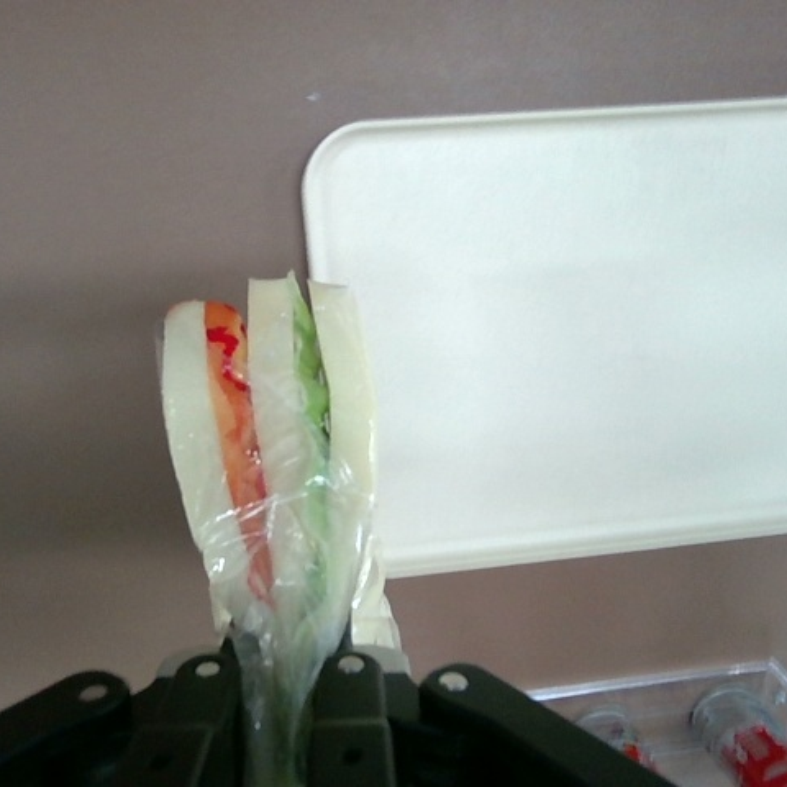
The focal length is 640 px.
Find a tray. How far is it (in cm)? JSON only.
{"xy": [623, 328], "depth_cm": 37.9}
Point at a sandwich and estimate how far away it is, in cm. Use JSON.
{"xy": [272, 468], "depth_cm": 15.9}
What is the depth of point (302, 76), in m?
0.321
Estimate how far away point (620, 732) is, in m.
0.469
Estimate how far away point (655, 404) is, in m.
0.397
